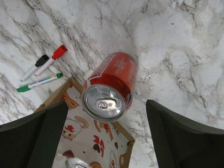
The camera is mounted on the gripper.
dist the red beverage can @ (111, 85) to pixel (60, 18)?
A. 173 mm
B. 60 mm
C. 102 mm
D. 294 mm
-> A. 173 mm
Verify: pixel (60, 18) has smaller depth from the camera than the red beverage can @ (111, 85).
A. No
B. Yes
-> A. No
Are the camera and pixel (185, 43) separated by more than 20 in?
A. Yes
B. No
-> B. No
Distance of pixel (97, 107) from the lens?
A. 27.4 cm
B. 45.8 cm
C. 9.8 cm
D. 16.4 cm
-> D. 16.4 cm
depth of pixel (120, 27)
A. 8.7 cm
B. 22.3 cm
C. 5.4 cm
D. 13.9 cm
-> B. 22.3 cm
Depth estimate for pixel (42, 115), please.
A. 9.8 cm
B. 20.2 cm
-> A. 9.8 cm
